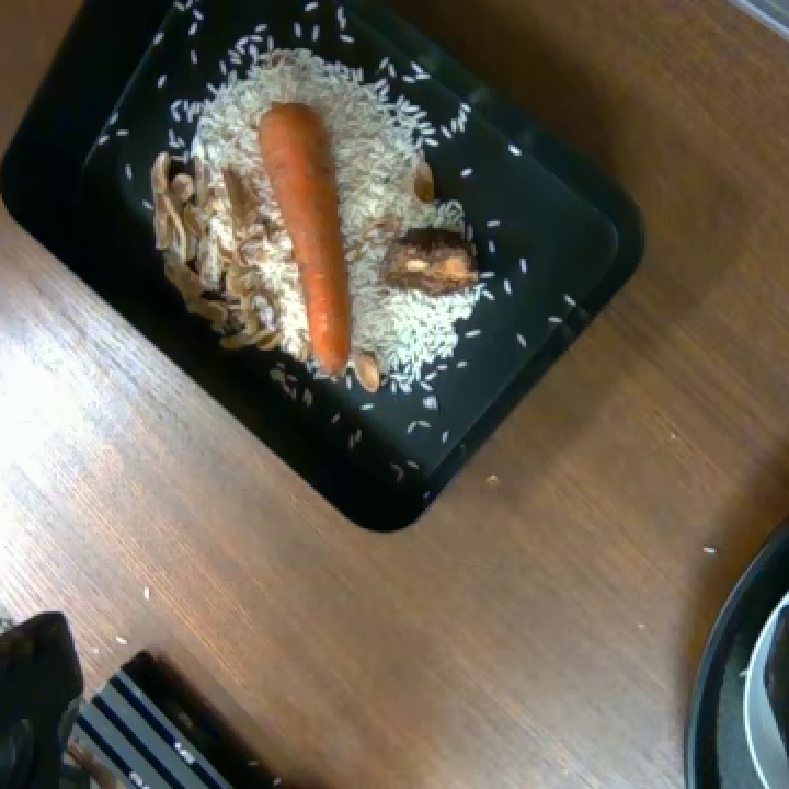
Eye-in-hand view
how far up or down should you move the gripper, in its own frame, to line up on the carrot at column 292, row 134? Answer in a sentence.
For the arm to point straight at the carrot at column 292, row 134, its up/down shift in gripper coordinates is 1.5 inches up.
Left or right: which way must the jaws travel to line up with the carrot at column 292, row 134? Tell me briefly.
Confirmed: left.
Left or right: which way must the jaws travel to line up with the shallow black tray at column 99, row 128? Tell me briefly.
Confirmed: left.
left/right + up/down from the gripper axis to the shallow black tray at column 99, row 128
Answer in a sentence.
It's 6.8 inches to the left and 1.4 inches up in the gripper's frame.
